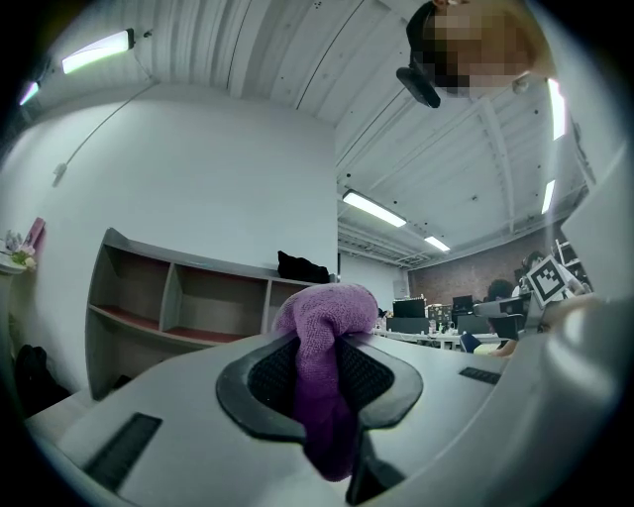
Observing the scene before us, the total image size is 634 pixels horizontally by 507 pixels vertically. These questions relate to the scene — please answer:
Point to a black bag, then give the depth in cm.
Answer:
(302, 266), 58.7 cm

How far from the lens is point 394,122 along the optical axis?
45.77 inches

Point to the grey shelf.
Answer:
(178,306)

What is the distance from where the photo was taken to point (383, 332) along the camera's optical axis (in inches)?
93.84

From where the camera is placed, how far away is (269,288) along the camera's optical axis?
0.457 metres

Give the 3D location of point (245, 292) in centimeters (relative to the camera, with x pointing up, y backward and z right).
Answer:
(-15.1, -53.3, -27.4)

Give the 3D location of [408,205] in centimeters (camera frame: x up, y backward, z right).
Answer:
(88.0, -241.5, 168.1)

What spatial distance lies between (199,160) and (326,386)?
972mm

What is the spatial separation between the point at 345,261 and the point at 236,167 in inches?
155.56

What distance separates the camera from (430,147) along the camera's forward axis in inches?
51.85

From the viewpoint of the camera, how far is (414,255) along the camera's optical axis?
13.698 feet

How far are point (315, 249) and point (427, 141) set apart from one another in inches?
75.17

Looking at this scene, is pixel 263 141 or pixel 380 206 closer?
pixel 263 141

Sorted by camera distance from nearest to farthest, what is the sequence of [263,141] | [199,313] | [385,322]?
1. [199,313]
2. [263,141]
3. [385,322]

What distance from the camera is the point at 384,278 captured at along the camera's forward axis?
483.2 centimetres

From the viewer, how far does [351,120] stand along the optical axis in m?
1.230

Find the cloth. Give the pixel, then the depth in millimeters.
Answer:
(322, 370), 81 millimeters

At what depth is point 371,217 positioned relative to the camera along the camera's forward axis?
9.210 ft

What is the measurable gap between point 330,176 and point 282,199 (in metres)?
0.443

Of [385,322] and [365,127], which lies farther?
[385,322]
